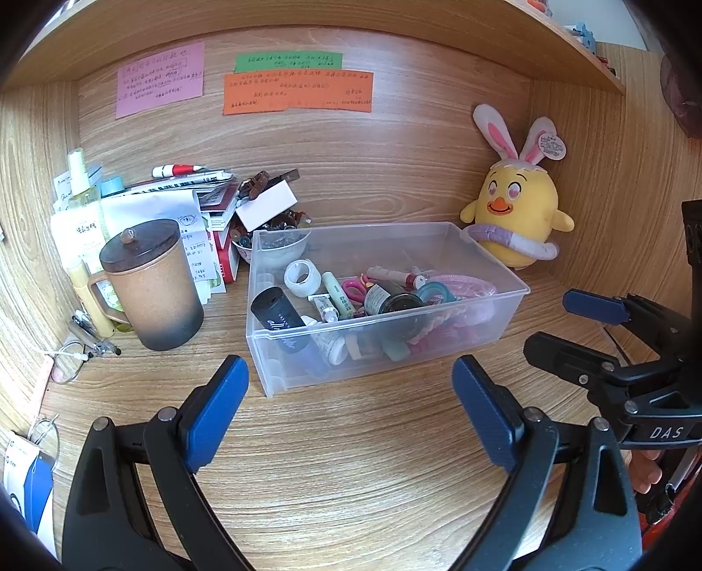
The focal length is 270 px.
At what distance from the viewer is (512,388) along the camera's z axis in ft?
0.709

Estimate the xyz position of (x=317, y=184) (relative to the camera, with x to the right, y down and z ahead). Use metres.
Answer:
(-0.049, -0.147, 0.380)

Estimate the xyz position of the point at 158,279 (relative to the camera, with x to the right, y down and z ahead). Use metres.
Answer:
(-0.167, -0.004, 0.191)

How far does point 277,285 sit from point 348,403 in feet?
0.587

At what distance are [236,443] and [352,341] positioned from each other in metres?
0.123

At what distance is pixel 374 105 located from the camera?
0.328 meters

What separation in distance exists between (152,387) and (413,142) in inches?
18.43

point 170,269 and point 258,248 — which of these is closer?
point 170,269

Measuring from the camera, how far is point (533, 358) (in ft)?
0.364

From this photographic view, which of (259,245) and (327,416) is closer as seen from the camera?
(327,416)

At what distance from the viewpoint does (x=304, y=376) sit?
20.6 centimetres

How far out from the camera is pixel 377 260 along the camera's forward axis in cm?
34.9

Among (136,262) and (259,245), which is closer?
(136,262)

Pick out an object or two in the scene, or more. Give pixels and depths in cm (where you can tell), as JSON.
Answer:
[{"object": "black cylinder", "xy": [277, 312], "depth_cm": 17.2}, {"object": "white tape roll", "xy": [303, 277], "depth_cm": 31.4}, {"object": "clear plastic bin", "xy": [505, 281]}, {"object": "brown lidded mug", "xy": [152, 281], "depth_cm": 18.7}, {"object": "yellow chick plush", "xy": [513, 211], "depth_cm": 33.6}]

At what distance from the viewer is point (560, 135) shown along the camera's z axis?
0.997ft

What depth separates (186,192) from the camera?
0.683 ft

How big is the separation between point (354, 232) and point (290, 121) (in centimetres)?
18.5

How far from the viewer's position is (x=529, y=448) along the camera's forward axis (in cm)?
4.7
